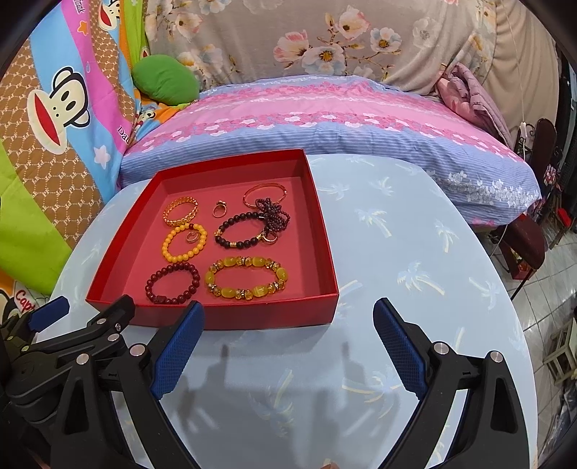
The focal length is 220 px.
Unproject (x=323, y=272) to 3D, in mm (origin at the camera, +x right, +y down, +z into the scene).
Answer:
(31, 27, 199)

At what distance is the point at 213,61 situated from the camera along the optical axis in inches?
31.52

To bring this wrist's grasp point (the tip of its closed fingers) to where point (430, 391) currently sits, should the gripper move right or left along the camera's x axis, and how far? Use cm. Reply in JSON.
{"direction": "right", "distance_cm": 4.2}

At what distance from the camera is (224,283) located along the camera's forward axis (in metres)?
0.215

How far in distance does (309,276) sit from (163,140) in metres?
0.517

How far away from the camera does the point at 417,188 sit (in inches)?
12.05

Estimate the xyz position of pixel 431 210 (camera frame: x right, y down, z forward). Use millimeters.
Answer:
(201, -45, 269)

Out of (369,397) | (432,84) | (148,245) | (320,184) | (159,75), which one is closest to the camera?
(369,397)

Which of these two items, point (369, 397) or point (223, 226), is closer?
point (369, 397)

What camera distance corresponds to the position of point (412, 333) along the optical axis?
7.8cm

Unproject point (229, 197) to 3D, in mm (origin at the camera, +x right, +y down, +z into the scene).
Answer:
(-87, -65, 314)

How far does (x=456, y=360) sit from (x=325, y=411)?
11.7cm

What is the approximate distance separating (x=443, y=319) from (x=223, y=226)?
0.868 ft

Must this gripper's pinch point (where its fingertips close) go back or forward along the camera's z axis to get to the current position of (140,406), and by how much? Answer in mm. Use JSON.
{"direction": "back", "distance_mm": 89}

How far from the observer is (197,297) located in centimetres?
20.4

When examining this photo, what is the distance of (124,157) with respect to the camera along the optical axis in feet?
1.421

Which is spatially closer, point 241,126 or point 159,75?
point 241,126

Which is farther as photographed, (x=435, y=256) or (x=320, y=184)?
(x=320, y=184)

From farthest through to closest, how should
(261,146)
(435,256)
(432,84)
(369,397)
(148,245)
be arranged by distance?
1. (432,84)
2. (261,146)
3. (148,245)
4. (435,256)
5. (369,397)

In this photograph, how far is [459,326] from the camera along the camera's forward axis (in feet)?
0.519

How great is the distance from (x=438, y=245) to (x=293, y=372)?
216 millimetres

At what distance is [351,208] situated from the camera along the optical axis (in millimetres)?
279

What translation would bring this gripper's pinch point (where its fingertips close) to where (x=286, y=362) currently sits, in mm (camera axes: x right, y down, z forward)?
(-3, 59, 32)

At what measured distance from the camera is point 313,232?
0.248 metres

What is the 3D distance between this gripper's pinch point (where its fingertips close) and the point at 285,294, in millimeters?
75

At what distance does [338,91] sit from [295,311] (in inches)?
34.97

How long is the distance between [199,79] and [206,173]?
0.941 m
